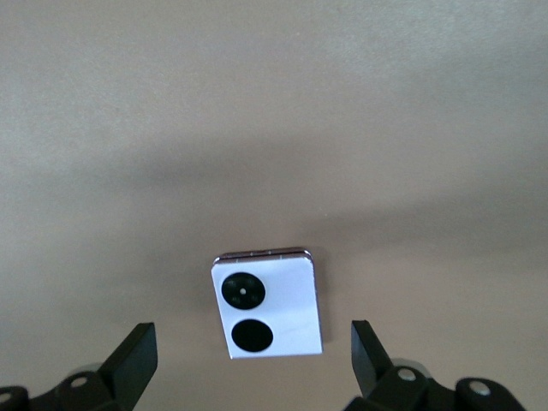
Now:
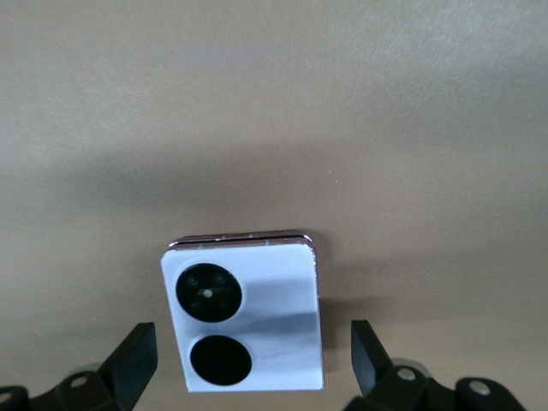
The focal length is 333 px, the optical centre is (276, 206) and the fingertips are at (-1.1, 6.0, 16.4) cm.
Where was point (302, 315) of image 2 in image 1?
[306, 305]
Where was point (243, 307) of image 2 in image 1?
[266, 300]
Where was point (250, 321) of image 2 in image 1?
[271, 309]
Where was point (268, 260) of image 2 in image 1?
[282, 269]
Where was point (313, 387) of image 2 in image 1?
[315, 352]
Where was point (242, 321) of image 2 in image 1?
[266, 309]
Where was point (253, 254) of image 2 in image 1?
[271, 265]
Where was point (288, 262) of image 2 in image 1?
[295, 270]
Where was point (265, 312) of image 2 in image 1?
[281, 303]
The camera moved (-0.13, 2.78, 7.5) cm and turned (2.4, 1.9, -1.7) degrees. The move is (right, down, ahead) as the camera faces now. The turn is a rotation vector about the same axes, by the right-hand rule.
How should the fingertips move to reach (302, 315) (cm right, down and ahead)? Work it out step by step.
Match in image 1: (306, 305)
Lens distortion: small
With the camera's turn undone = (306, 305) rotated by (-2.4, -1.9, 1.7) degrees = (292, 321)
Disparity in x = 292 - 302 = -10 px
Pixels from centre = 292 - 276 = 16 px
Depth = (focal length * move right - pixels from centre * move ahead) / disparity = (333 * (-0.13) - 16 * 7.5) / (-10) = (-43.29 - 120) / (-10) = -163.29 / (-10) = 16.3 cm
Right of the camera = (x - centre x) * depth / focal length = (302 - 276) * 16.3 / 333 = 1.3 cm
Down from the camera = (y - centre y) * depth / focal length = (315 - 206) * 16.3 / 333 = 5.3 cm
Offset = (right, down, depth) - fingertips = (1.3, 5.3, 16.3) - (-1.1, 6.0, 16.4) = (2.4, -0.7, -0.1) cm
Is that point where the fingertips would close? maybe
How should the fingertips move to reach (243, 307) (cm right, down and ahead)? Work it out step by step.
Match in image 1: (266, 300)
Lens distortion: small
With the camera's turn undone = (266, 300) rotated by (-2.4, -1.9, 1.7) degrees = (252, 315)
Disparity in x = 252 - 243 = 9 px, too small to triangulate
Depth by eye ~ 15.4 cm
Right of the camera = (x - centre x) * depth / focal length = (243 - 276) * 15.4 / 333 = -1.5 cm
Down from the camera = (y - centre y) * depth / focal length = (307 - 206) * 15.4 / 333 = 4.7 cm
Offset = (right, down, depth) - fingertips = (-1.5, 4.7, 15.4) - (-1.1, 6.0, 16.4) = (-0.4, -1.3, -1.0) cm
Is that point where the fingertips would close? maybe
